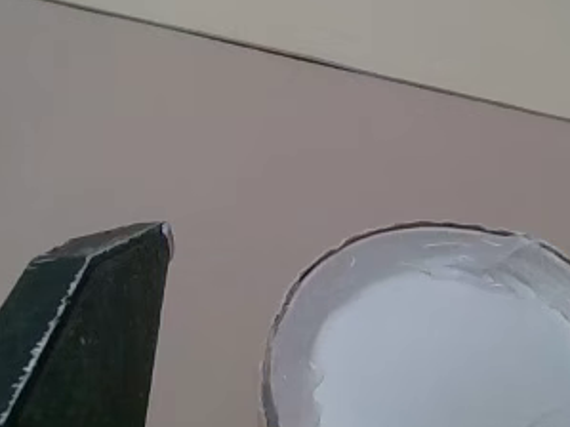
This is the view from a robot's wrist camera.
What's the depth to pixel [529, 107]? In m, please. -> The depth is 0.29 meters.
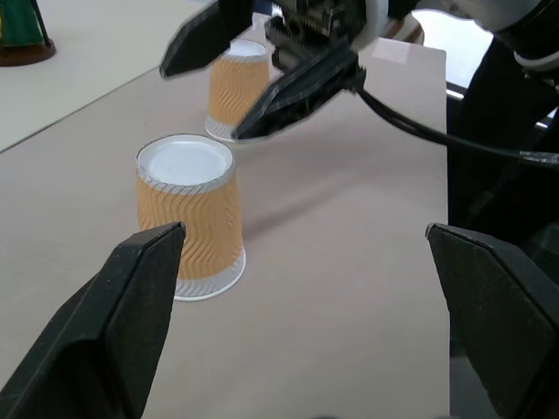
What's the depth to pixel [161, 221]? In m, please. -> The depth is 0.19 meters.
